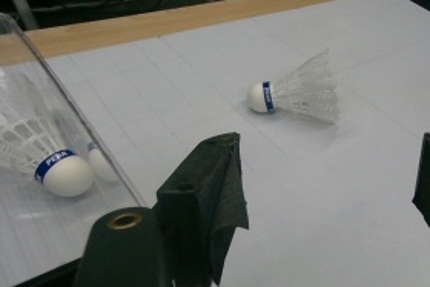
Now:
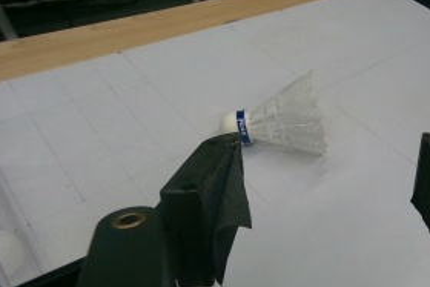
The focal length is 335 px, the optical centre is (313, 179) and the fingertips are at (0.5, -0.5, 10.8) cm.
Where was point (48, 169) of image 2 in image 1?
[105, 122]
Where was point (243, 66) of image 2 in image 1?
[265, 52]
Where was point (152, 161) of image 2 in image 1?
[190, 121]
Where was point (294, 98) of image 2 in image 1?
[312, 70]
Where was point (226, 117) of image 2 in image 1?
[253, 87]
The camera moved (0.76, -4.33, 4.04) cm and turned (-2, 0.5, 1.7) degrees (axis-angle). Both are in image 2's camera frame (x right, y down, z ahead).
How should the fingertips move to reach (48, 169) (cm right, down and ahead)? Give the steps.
Match in image 1: (105, 122)
Lens distortion: small
Without the rotation = (105, 122) rotated by (2, -0.5, -1.7) degrees = (98, 116)
Parallax in y = 116 - 169 = -53 px
Pixels from centre = 116 - 179 = -63 px
Depth = (focal length · move down - pixels from centre · move ahead) / parallax = (335 · (-4.33) - (-63) · 4.04) / (-53) = (-1450.55 - (-254.52)) / (-53) = -1196.03 / (-53) = 22.6 cm
Right of the camera ≈ -18.2 cm
Down from the camera ≈ -0.7 cm
From the fingertips = (right, down, depth) - fingertips = (-18.2, -0.7, 22.6) - (0.5, -0.5, 10.8) = (-18.7, -0.2, 11.8) cm
Between the fingers? no
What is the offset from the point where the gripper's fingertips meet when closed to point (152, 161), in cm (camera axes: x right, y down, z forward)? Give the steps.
Match in image 1: (190, 121)
Lens distortion: small
Without the rotation = (190, 121) rotated by (2, -0.5, -1.7) degrees = (184, 112)
Parallax in y = 112 - 161 = -49 px
Pixels from centre = 112 - 179 = -67 px
Depth = (focal length · move down - pixels from centre · move ahead) / parallax = (335 · (-4.33) - (-67) · 4.04) / (-49) = (-1450.55 - (-270.68)) / (-49) = -1179.87 / (-49) = 24.1 cm
Right of the camera = (x - centre x) · depth / focal length = (152 - 313) · 24.1 / 335 = -11.6 cm
Down from the camera = (y - centre y) · depth / focal length = (161 - 179) · 24.1 / 335 = -1.3 cm
From the fingertips = (right, down, depth) - fingertips = (-11.6, -1.3, 24.1) - (0.5, -0.5, 10.8) = (-12.1, -0.8, 13.3) cm
Between the fingers? no
